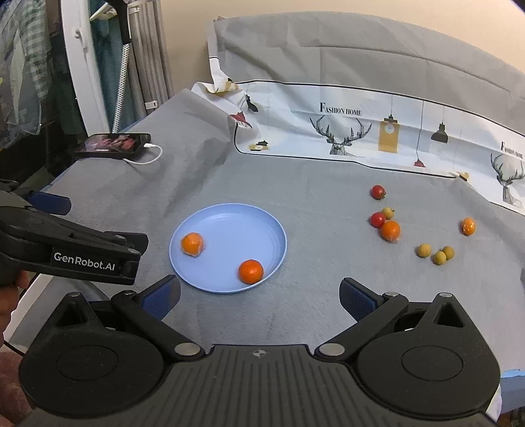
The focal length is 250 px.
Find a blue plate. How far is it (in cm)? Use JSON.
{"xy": [230, 217], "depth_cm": 46.3}
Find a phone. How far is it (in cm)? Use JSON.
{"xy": [113, 144], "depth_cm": 38.5}
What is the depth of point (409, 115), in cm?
56.0
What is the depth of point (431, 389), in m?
0.035
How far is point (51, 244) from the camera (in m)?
0.083
